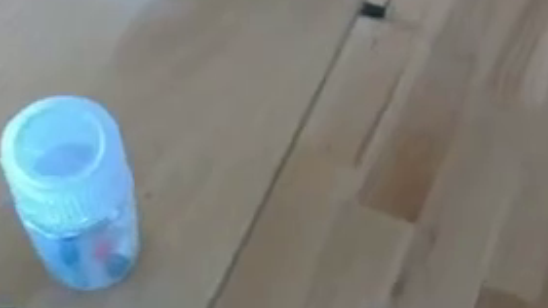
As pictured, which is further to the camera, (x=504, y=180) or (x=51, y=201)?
(x=504, y=180)

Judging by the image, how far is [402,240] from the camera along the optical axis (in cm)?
39.0

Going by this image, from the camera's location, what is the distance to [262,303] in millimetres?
357

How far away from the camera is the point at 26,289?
193mm

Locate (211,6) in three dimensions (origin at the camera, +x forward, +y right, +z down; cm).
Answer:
(27.1, -2.7, -6.0)

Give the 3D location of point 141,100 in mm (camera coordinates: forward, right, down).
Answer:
(240, -51, -20)

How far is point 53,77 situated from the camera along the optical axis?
0.793 ft

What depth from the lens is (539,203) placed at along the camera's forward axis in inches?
16.34

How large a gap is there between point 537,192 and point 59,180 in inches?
13.44

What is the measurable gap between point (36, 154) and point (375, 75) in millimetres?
333

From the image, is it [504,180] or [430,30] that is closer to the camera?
[504,180]

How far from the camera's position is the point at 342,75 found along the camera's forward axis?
1.491ft

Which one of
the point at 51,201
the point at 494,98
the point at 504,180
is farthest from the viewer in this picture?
the point at 494,98

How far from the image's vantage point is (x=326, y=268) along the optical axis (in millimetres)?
374

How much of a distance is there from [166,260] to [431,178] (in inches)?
9.76

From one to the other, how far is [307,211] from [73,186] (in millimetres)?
254

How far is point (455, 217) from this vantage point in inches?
15.87

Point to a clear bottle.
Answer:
(75, 213)
